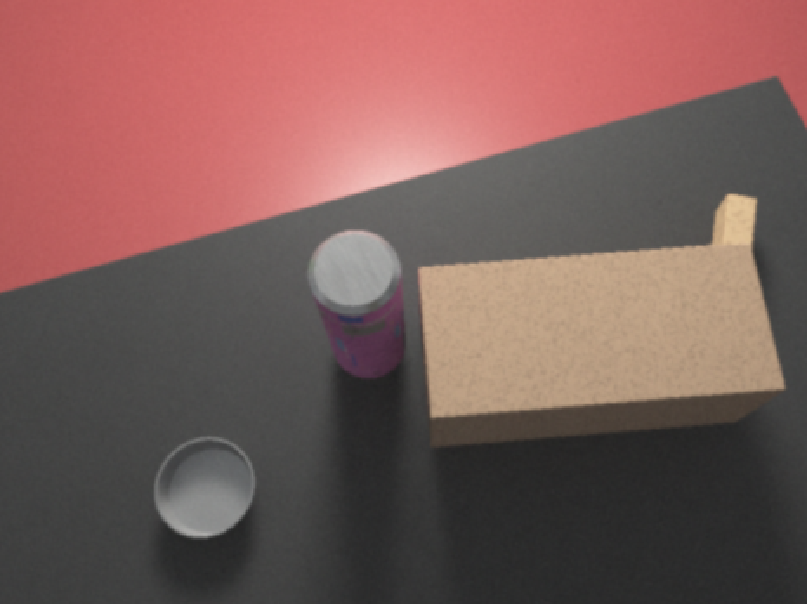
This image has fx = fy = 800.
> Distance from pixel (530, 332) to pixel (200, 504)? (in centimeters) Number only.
24.9
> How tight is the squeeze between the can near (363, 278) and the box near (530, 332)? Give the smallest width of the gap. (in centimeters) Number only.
1.1
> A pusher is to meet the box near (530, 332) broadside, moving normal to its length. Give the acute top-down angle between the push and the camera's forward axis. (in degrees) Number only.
4
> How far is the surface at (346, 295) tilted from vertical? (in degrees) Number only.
88
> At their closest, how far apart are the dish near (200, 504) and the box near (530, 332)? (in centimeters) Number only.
11.9
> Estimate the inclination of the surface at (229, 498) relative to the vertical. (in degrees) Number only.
90
